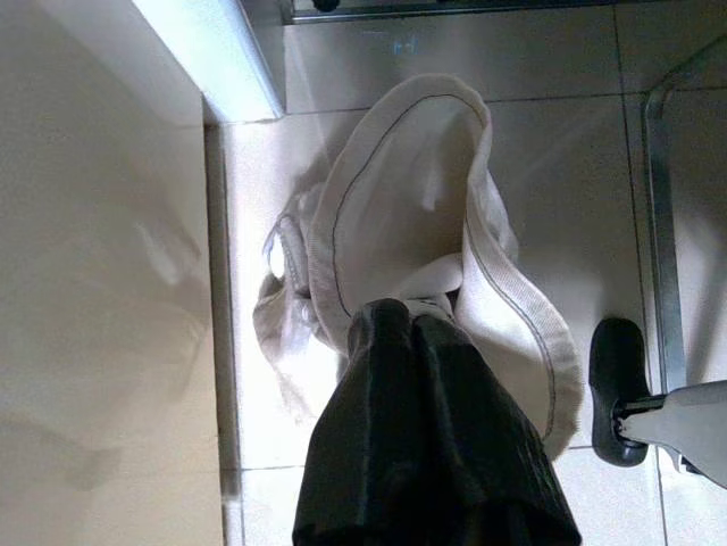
[request] Order the spot at pixel 241,512 and the spot at pixel 236,26 by distance to the camera: which is closest?
A: the spot at pixel 236,26
B: the spot at pixel 241,512
[reply] A: the spot at pixel 236,26
[request] How far from the camera would you say the spot at pixel 280,60 is?
A: 23.2in
B: 11.1in
[reply] A: 23.2in
[request] Need the closer of the spot at pixel 240,362 and the spot at pixel 429,349 to the camera.
A: the spot at pixel 240,362
B: the spot at pixel 429,349
[reply] B: the spot at pixel 429,349
[request] Distance between the spot at pixel 240,362 and the spot at pixel 280,60 please
A: 15.6in
B: 8.6in
[reply] A: 15.6in
